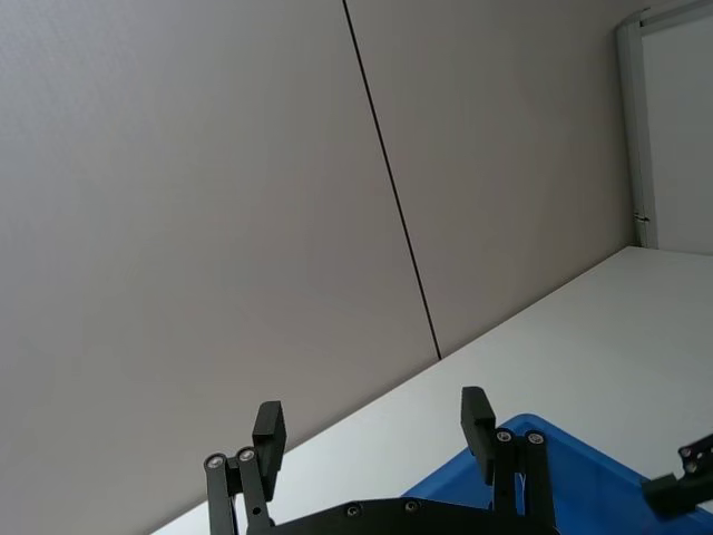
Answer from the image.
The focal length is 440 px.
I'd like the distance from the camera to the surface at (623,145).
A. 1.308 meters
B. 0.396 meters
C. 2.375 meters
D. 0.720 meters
D
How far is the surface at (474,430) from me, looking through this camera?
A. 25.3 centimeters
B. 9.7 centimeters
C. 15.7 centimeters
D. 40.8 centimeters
C
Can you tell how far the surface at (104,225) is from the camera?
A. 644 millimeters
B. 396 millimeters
B
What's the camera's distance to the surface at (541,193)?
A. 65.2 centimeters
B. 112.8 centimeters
A
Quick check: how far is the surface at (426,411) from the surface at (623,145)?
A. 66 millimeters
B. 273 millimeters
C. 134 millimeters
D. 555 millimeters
D
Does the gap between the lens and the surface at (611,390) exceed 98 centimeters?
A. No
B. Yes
A
